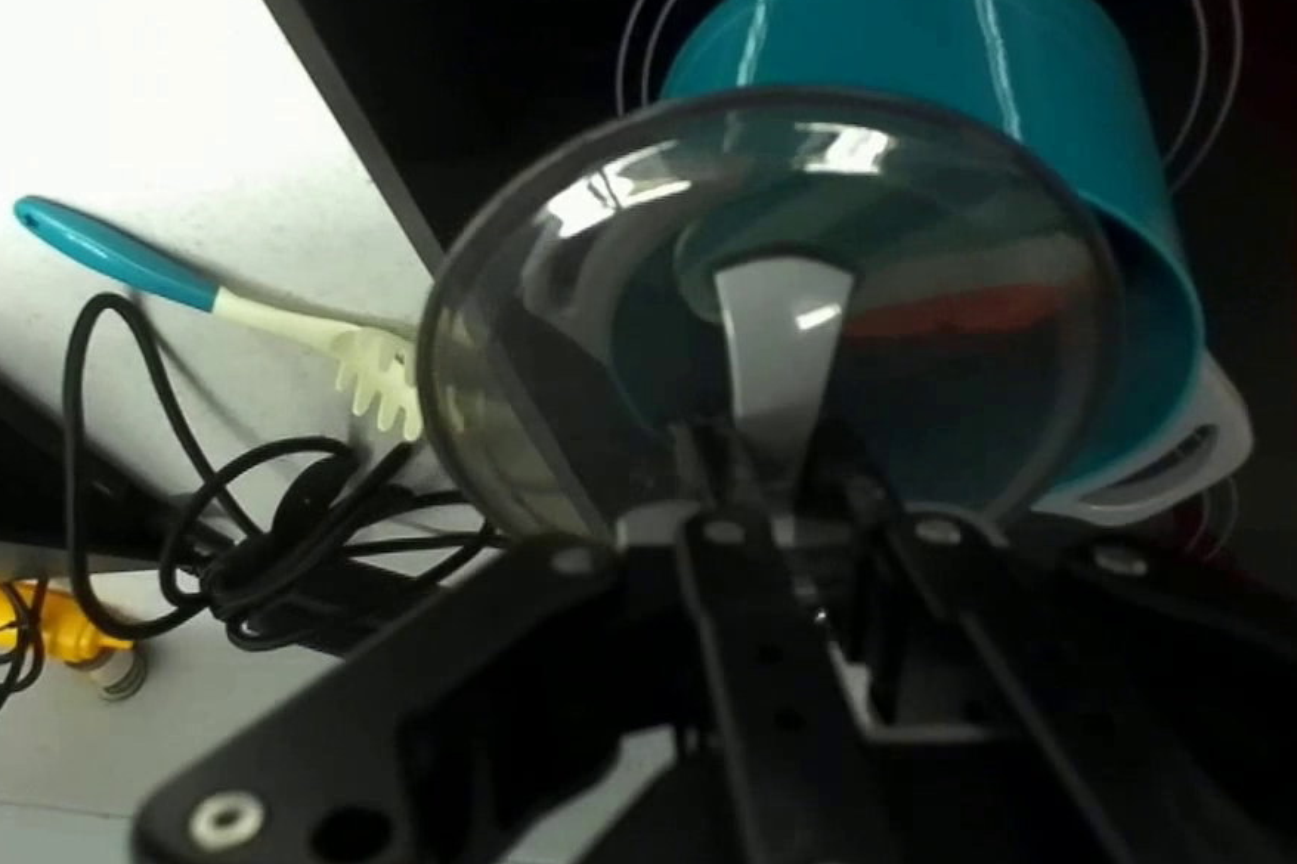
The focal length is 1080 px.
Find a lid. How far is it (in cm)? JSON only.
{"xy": [850, 185], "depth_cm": 15.0}
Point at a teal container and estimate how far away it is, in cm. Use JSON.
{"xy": [935, 18], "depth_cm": 20.6}
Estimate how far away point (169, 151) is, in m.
0.333
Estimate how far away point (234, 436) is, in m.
0.466
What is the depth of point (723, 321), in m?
0.156
